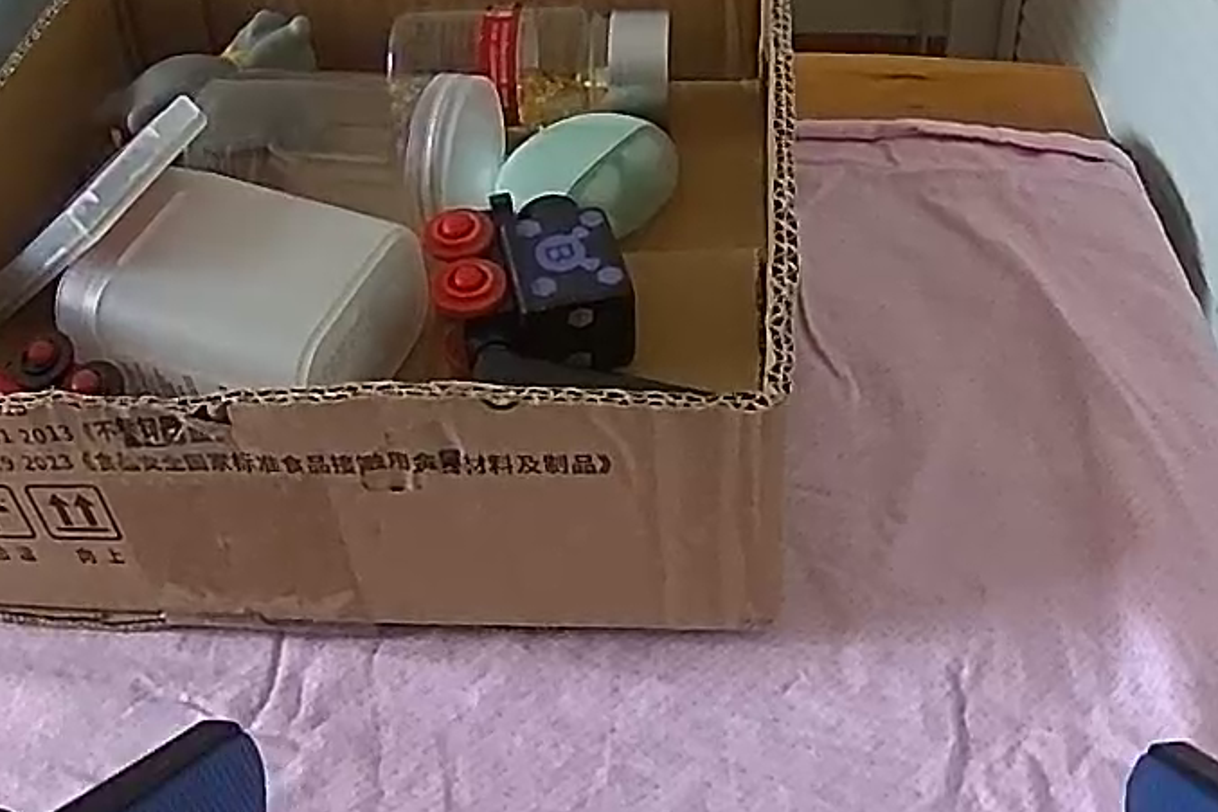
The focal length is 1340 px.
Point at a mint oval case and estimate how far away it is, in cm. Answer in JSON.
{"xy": [589, 171], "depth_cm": 39.0}
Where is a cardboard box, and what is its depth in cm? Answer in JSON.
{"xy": [315, 514], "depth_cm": 28.4}
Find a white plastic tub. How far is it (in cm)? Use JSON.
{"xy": [243, 288], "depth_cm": 32.5}
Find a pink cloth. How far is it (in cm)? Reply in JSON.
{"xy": [747, 784], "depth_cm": 29.0}
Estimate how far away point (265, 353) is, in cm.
31.5
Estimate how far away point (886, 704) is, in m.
0.304
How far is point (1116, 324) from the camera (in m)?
0.398
